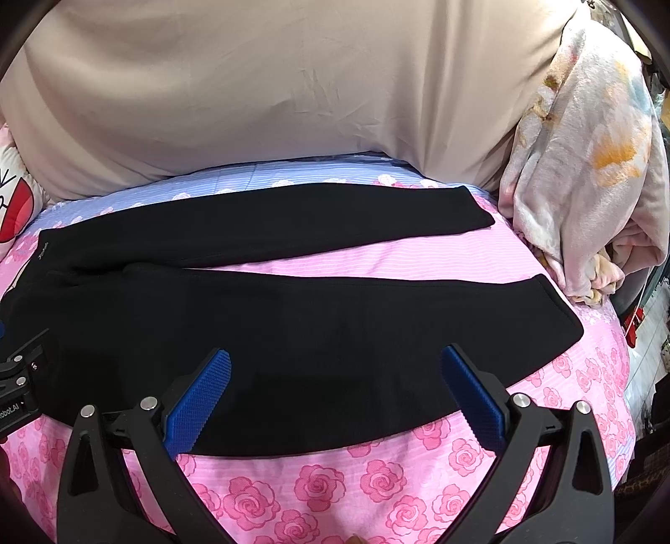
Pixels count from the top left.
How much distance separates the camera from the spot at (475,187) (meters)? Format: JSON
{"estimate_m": 0.497}
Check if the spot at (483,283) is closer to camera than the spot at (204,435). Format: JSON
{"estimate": false}
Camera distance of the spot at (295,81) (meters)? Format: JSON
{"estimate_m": 0.307}
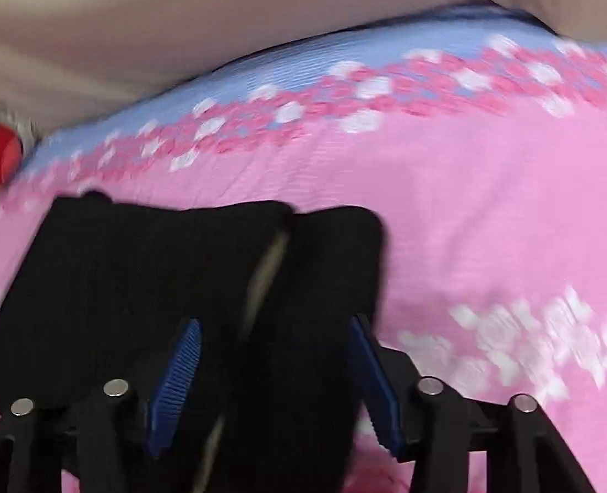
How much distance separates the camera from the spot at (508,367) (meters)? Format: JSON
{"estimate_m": 0.139}
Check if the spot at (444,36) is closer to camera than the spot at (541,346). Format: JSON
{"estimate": false}
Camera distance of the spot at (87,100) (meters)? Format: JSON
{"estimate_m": 0.493}
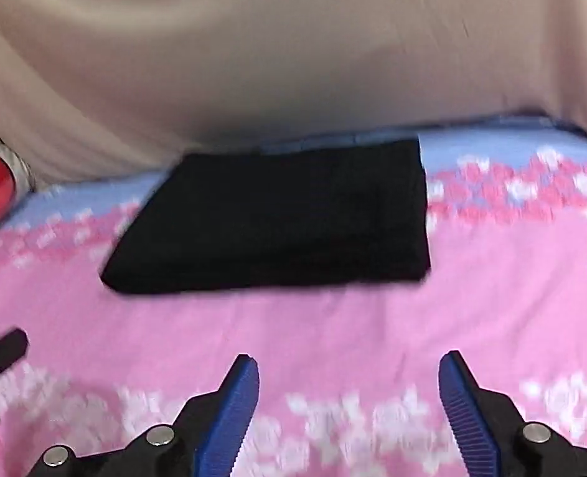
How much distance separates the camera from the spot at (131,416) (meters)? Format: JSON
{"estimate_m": 0.244}
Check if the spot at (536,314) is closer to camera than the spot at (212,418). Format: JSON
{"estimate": false}
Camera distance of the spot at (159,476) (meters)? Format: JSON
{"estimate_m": 0.064}
